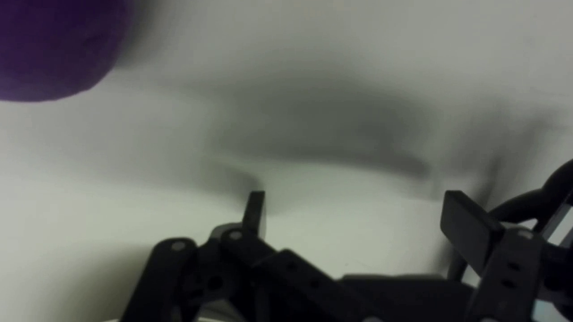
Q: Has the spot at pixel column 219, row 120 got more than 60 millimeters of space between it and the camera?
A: Yep.
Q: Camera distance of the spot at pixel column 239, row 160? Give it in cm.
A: 15.7
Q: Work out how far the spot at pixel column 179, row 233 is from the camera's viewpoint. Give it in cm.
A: 17.3
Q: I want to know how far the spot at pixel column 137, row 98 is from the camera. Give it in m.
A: 0.140
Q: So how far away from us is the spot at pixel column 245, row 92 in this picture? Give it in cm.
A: 14.2
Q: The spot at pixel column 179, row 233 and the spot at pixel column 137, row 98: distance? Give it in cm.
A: 7.3
